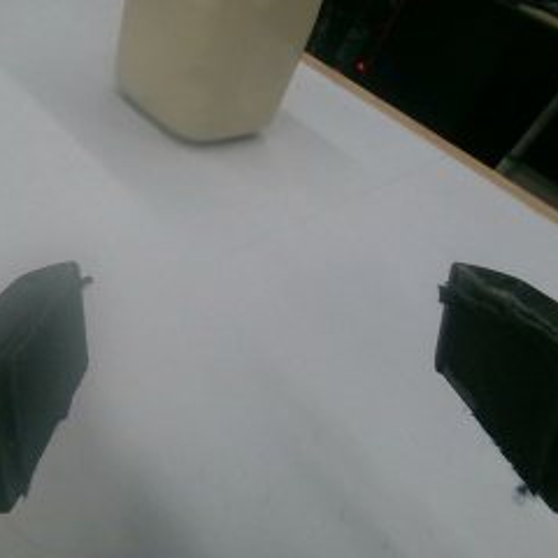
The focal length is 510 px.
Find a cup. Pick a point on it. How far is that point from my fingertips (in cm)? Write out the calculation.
Where the fingertips would meet: pixel (262, 308), depth ≈ 11.2 cm
Cup: pixel (215, 63), depth ≈ 24.4 cm
Ahead = object depth − fingertip depth = 24.4 − 11.2 = 13.2 cm
Right of the fingertips ≈ -1.2 cm
Down from the fingertips ≈ -11.0 cm
Distance = √(ahead² + right² + down²) = √(13.2² + (-1.2)² + (-11.0)²) = 17.2 cm
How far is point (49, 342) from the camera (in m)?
0.08
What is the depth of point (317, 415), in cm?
17.0
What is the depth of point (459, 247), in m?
0.29
